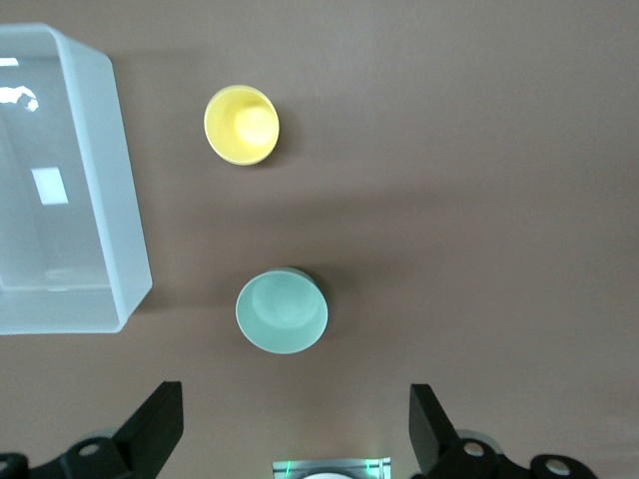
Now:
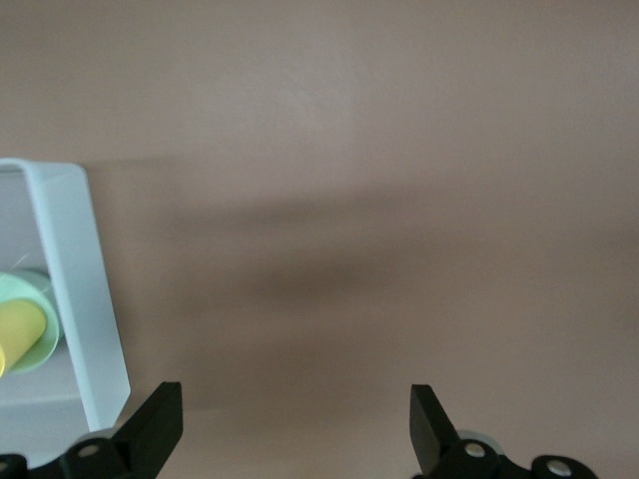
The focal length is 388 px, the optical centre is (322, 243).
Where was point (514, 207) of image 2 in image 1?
[535, 114]
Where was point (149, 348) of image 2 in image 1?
[169, 244]
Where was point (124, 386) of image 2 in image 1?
[147, 279]
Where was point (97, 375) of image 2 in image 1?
[120, 255]
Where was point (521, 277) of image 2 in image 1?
[538, 191]
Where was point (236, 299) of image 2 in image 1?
[252, 199]
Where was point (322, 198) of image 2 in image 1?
[339, 97]
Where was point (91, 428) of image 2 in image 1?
[114, 300]
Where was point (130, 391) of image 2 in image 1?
[151, 284]
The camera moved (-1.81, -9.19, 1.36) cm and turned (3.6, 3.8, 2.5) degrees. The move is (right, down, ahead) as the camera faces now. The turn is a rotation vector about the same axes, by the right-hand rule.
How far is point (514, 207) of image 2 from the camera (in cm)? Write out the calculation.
Same point in image 1: (535, 114)
Lens distortion: small
Corrected for the turn = (535, 114) rotated by (-3.6, -3.8, -2.5) degrees = (494, 136)
Shift in y = 136 - 207 = -71 px
Pixels from centre = 136 - 243 = -107 px
Depth = (focal length * move down - pixels from centre * move ahead) / shift = (388 * (-9.19) - (-107) * 1.36) / (-71) = (-3565.72 - (-145.52)) / (-71) = -3420.2 / (-71) = 48.2 cm
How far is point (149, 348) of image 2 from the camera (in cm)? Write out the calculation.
Same point in image 1: (169, 244)
Lens distortion: small
Corrected for the turn = (169, 244) rotated by (-3.6, -3.8, -2.5) degrees = (139, 276)
Shift in y = 276 - 348 = -72 px
Pixels from centre = 276 - 243 = 33 px
Depth = (focal length * move down - pixels from centre * move ahead) / shift = (388 * (-9.19) - 33 * 1.36) / (-72) = (-3565.72 - 44.88) / (-72) = -3610.6 / (-72) = 50.1 cm
